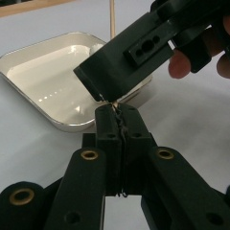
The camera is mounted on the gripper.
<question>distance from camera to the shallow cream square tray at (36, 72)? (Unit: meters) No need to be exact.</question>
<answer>0.26 meters</answer>
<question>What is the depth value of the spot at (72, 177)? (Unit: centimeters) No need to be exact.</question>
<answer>6 centimeters</answer>
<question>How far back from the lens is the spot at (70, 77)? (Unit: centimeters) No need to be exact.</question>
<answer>26 centimeters</answer>
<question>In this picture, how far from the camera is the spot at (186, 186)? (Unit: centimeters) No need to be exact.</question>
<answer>6 centimeters</answer>
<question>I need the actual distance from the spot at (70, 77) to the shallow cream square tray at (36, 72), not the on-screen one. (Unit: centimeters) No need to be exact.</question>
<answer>5 centimeters</answer>
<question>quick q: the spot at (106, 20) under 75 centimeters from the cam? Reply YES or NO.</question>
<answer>YES</answer>
